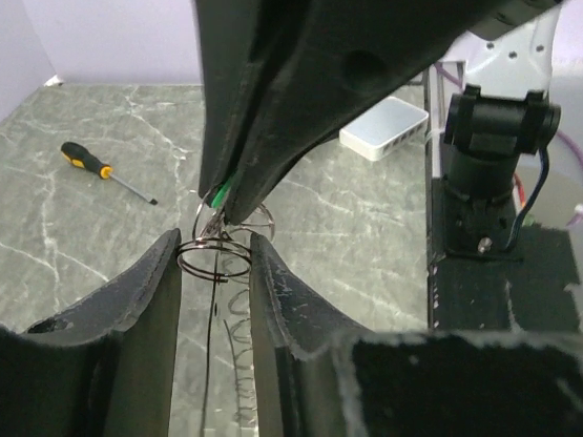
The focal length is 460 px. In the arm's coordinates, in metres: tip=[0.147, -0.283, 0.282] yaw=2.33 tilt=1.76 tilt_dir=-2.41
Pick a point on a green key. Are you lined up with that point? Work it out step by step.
Green key: pixel (219, 199)
Spot straight below the gripper: below the picture
Offset right in the picture ≈ 0.005 m
Offset up in the picture ≈ -0.008 m (measured in the arm's xy plane; from this camera angle, the point appears above the landing spot)
Picture right, in the arm's axes = (cos(yaw), sin(yaw)) = (cos(2.33), sin(2.33)) = (-0.688, 0.725)
Picture up, in the arm's axes = (-sin(yaw), cos(yaw)) = (-0.725, -0.688)
Move = offset right × picture right + offset up × picture up = 0.005 × (-0.688, 0.725) + (-0.008) × (-0.725, -0.688) = (0.002, 0.009) m
Goal = tip + move = (0.147, -0.283) + (0.002, 0.009) = (0.149, -0.274) m
Length of the move = √(0.002² + 0.009²) = 0.009 m
Lined up (within 0.02 m)? 0.009 < 0.02, so yes
